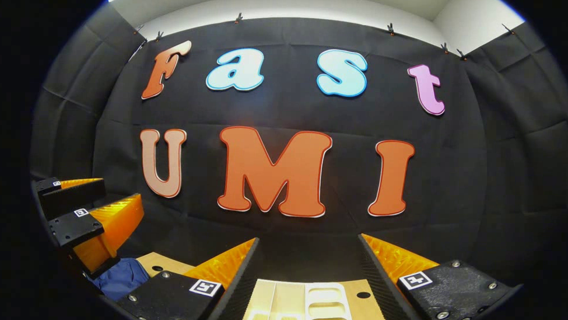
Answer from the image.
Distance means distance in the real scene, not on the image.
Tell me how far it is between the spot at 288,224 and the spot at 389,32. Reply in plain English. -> The distance separating the spot at 288,224 and the spot at 389,32 is roughly 104.8 cm.
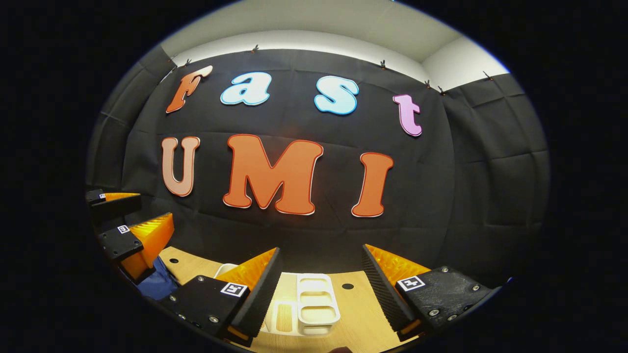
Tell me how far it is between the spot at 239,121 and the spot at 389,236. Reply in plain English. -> The distance separating the spot at 239,121 and the spot at 389,236 is roughly 88.4 cm.
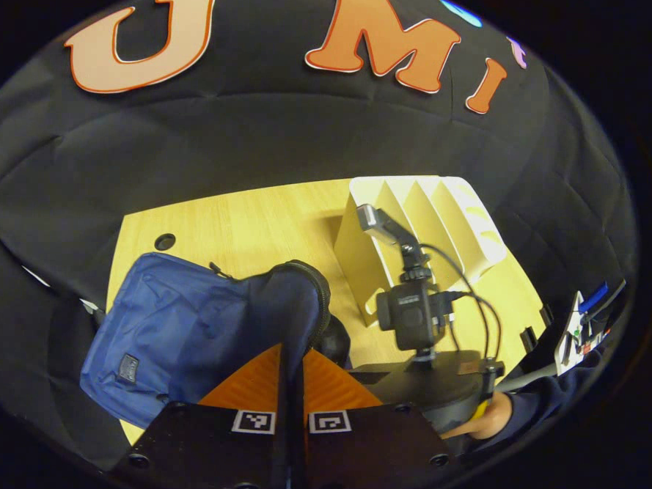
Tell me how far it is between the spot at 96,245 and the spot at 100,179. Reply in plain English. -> The distance separating the spot at 96,245 and the spot at 100,179 is roughly 24.2 cm.
